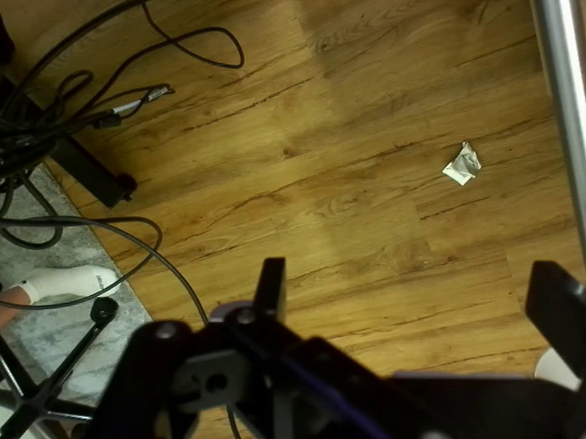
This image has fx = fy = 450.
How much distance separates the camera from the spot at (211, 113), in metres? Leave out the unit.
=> 0.956
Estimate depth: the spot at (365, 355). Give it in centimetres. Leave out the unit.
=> 115.3
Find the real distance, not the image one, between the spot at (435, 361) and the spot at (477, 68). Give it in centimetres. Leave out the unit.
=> 71.2
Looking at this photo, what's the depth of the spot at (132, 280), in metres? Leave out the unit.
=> 1.225
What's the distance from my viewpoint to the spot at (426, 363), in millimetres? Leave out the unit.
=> 1122
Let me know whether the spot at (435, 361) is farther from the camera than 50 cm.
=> yes
